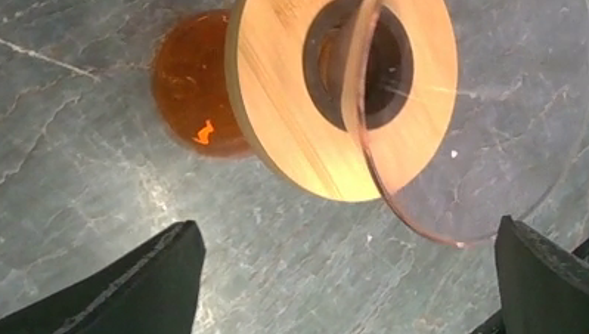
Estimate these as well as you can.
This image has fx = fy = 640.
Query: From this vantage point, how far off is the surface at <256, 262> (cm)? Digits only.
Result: 42
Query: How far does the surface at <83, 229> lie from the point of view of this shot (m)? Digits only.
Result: 0.36
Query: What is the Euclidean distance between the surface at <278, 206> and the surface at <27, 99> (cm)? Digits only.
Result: 16
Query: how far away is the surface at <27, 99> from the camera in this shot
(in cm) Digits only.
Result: 34
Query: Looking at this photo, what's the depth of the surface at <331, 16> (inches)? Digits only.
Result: 11
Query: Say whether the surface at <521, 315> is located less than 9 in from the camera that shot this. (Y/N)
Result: Y
